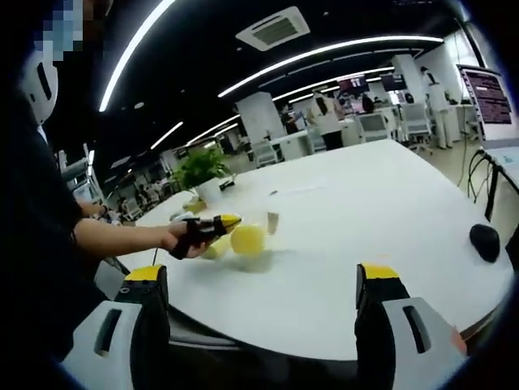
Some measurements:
If this photo were converted to a disparity image with closer points shown lighter, which would be darker, the potted plant or the yellow silicone block at (216,249)? the potted plant
If the rule is 'grab the round yellow block at (247,237) unless it is closer to the camera than the potted plant', should the round yellow block at (247,237) be grabbed? no
